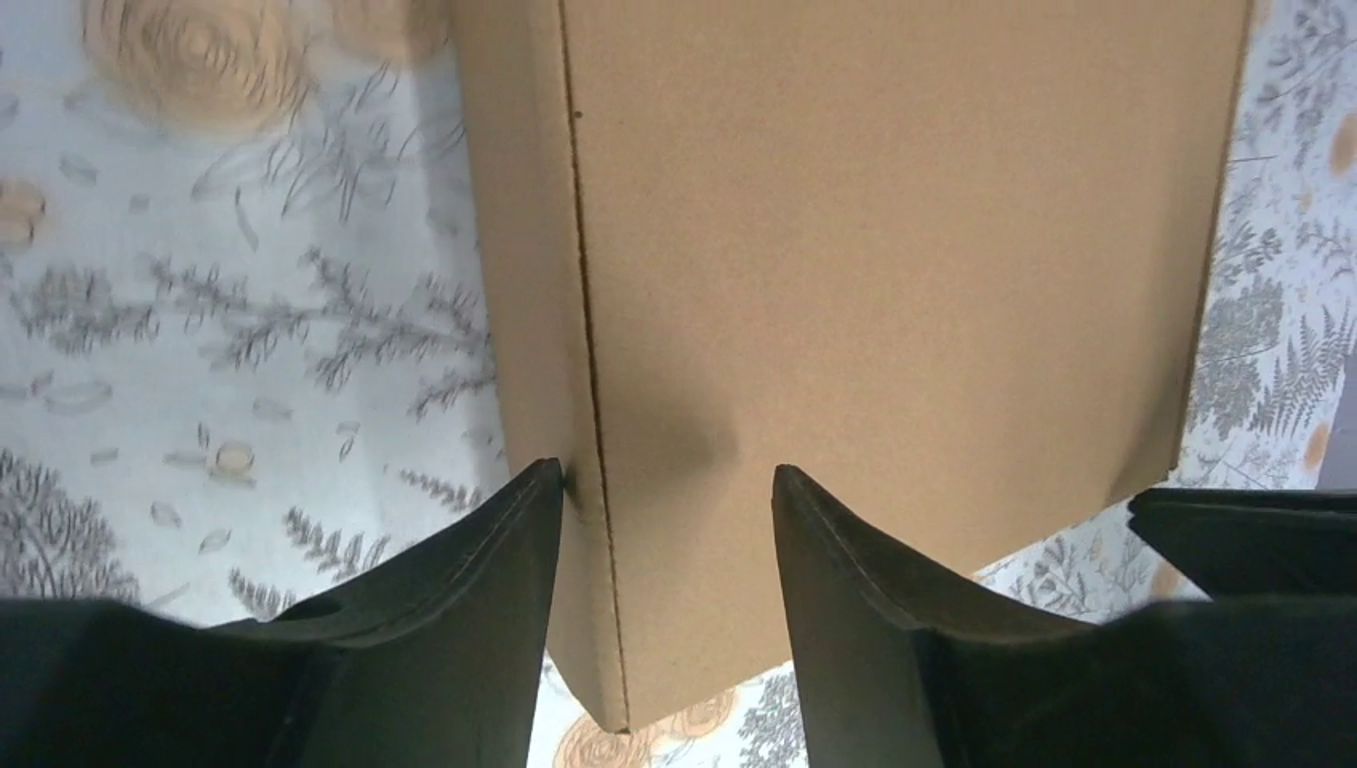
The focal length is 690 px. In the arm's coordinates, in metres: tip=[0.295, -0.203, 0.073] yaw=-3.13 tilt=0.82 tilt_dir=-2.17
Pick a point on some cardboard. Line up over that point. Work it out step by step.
Cardboard: pixel (845, 216)
Where the gripper would land: (665, 474)
Offset right in the picture ~ 0.048 m
Offset up in the picture ~ 0.055 m
Picture right, in the arm's axes = (cos(yaw), sin(yaw)) = (cos(-3.13), sin(-3.13)) = (-1.000, -0.012)
Picture up, in the arm's axes = (-sin(yaw), cos(yaw)) = (0.012, -1.000)
Move = offset right * picture right + offset up * picture up = 0.048 * (-1.000, -0.012) + 0.055 * (0.012, -1.000) = (-0.047, -0.056) m
New position = tip + move = (0.295, -0.203) + (-0.047, -0.056) = (0.248, -0.259) m
Distance to move = sqrt((-0.047)**2 + (-0.056)**2) = 0.073 m
Lined up to begin with (within 0.02 m)? 0.073 >= 0.02, so no
